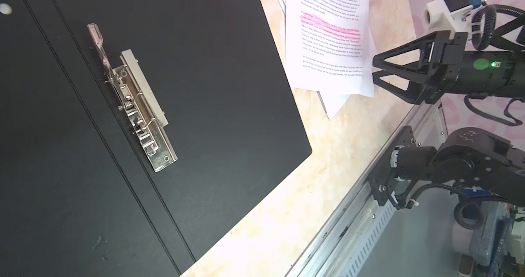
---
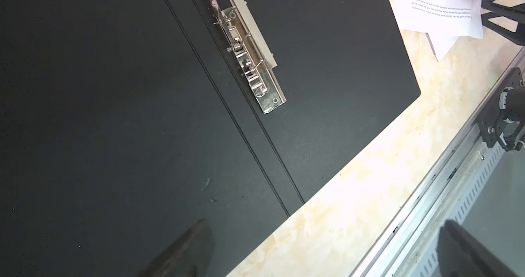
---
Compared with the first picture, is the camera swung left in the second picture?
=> Yes.
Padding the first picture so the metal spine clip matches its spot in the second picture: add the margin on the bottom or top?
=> Bottom.
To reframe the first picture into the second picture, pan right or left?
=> Left.
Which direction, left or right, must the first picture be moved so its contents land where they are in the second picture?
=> Right.
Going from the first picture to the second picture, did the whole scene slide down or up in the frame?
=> Up.
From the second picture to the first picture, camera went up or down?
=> Up.
